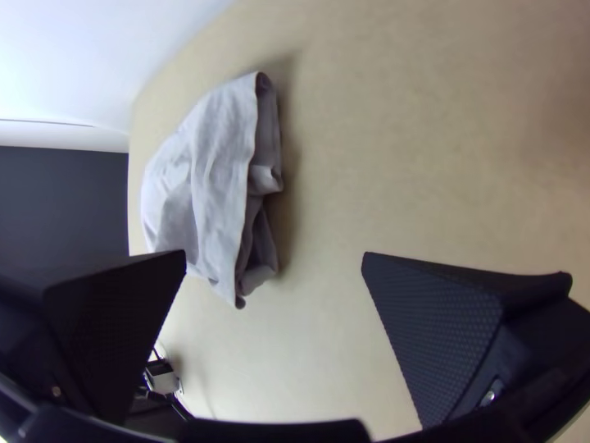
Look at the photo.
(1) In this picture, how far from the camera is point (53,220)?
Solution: Roughly 1.178m
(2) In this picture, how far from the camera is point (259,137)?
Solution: Roughly 0.246m
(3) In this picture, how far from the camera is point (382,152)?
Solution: Roughly 0.187m
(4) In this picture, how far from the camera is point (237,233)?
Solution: Roughly 0.245m
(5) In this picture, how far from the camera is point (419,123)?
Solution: Roughly 0.165m
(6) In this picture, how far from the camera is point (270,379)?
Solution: Roughly 0.288m
